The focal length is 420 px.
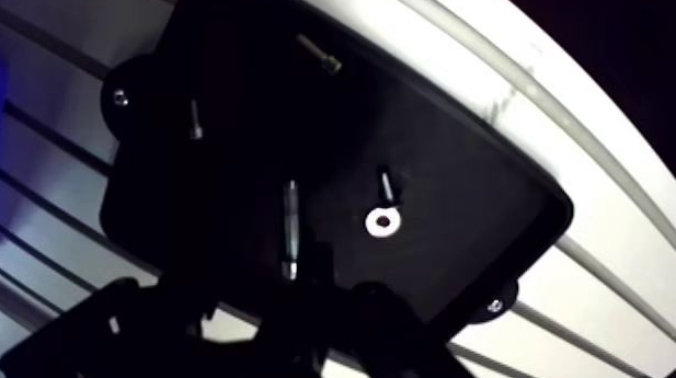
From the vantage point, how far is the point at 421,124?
17.9cm

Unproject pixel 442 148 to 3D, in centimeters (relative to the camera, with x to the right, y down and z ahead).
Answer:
(4.7, -1.8, 18.4)

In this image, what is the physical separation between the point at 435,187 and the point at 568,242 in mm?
93

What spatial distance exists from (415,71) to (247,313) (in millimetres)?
172

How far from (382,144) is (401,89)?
26 millimetres

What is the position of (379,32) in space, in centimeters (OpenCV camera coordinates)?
(1.7, -6.4, 16.4)

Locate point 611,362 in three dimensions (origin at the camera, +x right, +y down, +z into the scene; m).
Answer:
(0.226, 0.140, 0.269)

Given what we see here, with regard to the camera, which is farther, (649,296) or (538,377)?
(538,377)

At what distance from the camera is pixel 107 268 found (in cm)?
23.5

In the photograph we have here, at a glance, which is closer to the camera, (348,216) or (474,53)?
(474,53)

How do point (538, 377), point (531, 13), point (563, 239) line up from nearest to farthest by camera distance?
1. point (531, 13)
2. point (563, 239)
3. point (538, 377)

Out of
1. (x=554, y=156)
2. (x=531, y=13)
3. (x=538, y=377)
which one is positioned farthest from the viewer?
(x=538, y=377)

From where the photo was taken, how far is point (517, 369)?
276 mm

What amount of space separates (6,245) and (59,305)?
0.061m

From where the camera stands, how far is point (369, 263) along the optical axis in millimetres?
216

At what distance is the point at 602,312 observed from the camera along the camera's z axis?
236 millimetres

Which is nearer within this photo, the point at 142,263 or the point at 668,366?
the point at 142,263

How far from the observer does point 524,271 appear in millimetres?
195

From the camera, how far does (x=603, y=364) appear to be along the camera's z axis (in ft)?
0.867

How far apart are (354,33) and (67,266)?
0.233 m

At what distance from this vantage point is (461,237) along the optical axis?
0.206 meters

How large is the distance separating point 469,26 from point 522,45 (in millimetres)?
25

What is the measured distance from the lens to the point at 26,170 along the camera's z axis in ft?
0.665
